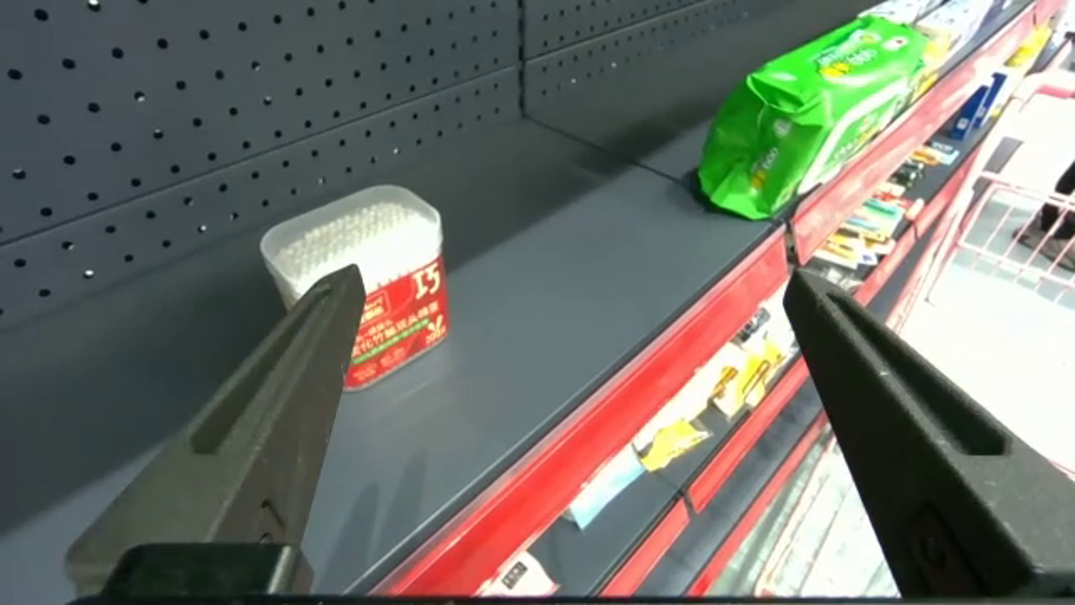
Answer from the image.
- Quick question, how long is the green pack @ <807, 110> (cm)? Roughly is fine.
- 23 cm end to end.
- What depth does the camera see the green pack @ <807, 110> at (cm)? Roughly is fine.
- That's 38 cm.
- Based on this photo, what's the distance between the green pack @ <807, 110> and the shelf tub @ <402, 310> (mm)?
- roughly 300 mm
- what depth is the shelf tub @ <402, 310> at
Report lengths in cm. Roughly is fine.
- Depth: 31 cm.
